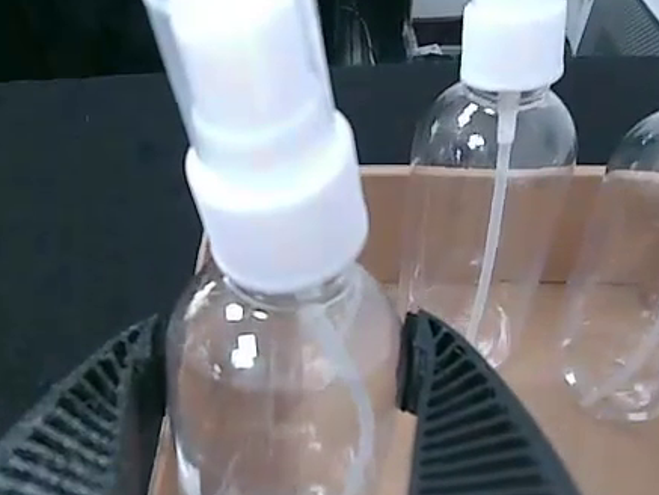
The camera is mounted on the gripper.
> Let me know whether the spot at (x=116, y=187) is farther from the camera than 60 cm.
nope
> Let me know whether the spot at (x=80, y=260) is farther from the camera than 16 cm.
yep
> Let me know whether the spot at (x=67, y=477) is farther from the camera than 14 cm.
nope
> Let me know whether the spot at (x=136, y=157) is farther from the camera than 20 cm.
yep
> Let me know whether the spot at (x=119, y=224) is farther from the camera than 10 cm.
yep
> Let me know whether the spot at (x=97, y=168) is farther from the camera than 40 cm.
nope
